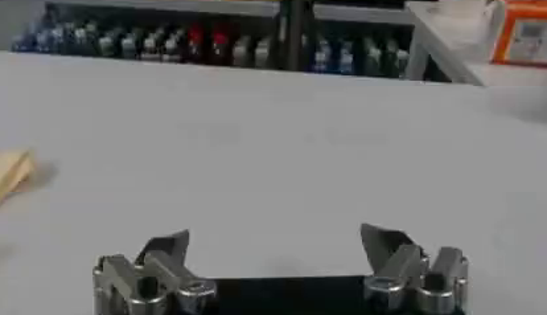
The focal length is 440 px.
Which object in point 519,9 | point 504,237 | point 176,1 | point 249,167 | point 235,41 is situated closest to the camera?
point 504,237

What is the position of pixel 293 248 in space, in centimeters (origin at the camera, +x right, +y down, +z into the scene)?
(1.4, 6.2, 30.5)

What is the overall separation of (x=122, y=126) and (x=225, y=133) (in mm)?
105

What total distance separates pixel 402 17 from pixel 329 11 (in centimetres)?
20.6

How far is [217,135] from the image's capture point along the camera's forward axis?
1.429ft

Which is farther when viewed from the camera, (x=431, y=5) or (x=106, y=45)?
(x=106, y=45)

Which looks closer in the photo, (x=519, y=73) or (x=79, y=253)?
(x=79, y=253)

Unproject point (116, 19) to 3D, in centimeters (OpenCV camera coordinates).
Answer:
(-55.3, -48.6, 151.7)

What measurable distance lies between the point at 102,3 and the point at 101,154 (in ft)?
3.454

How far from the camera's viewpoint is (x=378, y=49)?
4.428ft

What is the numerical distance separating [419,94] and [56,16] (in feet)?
4.745

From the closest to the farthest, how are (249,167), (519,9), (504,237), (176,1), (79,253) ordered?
1. (79,253)
2. (504,237)
3. (249,167)
4. (519,9)
5. (176,1)

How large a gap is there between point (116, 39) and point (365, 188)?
4.102 feet

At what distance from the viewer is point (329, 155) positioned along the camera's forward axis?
415mm

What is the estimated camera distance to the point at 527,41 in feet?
2.153

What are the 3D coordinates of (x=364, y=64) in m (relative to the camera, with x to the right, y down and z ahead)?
(0.271, -0.280, 1.313)

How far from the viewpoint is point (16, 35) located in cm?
148.4

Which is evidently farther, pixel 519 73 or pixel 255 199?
pixel 519 73

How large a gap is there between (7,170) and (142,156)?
0.351 ft

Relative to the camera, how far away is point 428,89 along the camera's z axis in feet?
1.882

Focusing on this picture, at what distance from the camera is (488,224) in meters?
0.341

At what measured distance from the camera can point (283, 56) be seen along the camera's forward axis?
1273 millimetres

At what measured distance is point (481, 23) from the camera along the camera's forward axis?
90.9 cm
